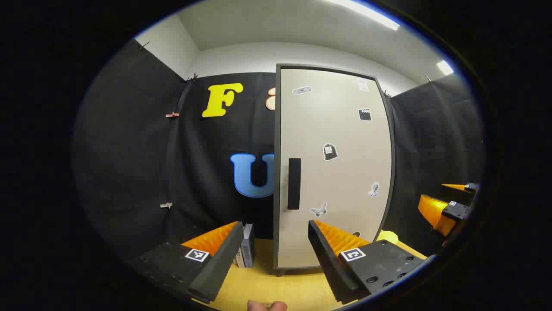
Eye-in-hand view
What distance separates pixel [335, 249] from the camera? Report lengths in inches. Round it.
about 3 in
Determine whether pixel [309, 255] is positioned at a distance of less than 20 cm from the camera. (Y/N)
N
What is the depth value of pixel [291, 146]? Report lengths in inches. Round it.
about 14 in
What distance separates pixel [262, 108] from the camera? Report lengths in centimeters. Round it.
about 84 cm
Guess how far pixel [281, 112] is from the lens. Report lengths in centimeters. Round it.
about 36 cm
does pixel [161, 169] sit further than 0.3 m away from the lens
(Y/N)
Y
